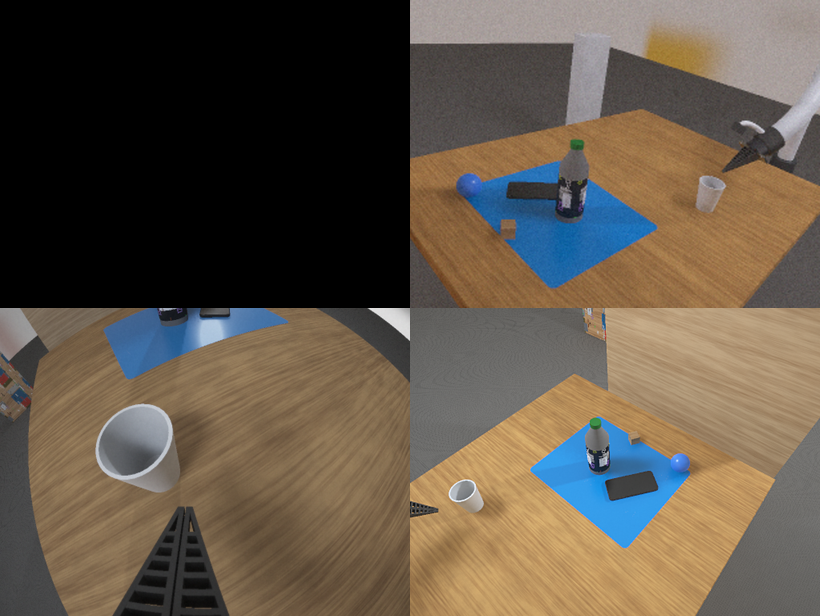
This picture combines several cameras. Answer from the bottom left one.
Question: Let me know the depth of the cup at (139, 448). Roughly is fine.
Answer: 8 inches

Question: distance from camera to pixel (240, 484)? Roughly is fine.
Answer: 8 inches

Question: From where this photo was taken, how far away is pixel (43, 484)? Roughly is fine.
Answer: 9 inches

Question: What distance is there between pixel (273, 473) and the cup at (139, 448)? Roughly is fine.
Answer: 6 inches

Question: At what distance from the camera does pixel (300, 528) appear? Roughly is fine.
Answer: 7 inches

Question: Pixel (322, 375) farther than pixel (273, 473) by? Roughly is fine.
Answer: 2 inches

